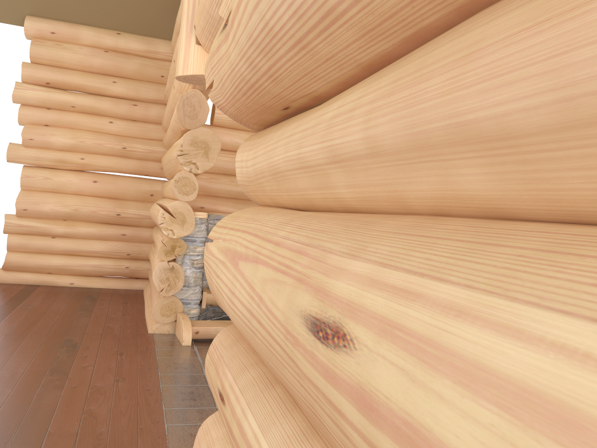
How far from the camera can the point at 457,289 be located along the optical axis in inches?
20.9

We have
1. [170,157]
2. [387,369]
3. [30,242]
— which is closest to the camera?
[387,369]

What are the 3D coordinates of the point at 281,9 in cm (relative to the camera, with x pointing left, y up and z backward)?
(4, 49, -119)

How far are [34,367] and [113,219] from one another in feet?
14.8

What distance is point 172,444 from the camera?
11.3 ft

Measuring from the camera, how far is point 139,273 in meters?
9.08

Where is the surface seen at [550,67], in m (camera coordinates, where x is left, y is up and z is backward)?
(-0.25, 0.16, -0.52)

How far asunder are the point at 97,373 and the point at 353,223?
4375 millimetres

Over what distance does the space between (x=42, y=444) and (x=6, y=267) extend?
6.12m

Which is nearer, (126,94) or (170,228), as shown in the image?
(170,228)

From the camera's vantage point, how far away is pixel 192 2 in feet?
13.1

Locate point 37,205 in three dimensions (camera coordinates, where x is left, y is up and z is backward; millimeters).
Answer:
(4292, 312, -8504)

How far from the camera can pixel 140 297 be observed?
27.7 feet

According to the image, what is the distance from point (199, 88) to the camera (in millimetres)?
5124

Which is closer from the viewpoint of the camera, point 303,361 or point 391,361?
point 391,361

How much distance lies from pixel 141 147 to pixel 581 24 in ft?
29.6

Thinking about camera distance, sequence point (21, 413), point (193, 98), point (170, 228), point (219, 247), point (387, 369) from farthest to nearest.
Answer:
point (170, 228) → point (193, 98) → point (21, 413) → point (219, 247) → point (387, 369)

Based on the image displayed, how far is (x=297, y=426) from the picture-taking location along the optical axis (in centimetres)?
111

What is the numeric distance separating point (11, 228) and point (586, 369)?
9494 millimetres

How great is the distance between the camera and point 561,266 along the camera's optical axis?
17.8 inches

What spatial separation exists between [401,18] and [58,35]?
355 inches

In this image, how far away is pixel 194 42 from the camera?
13.0ft
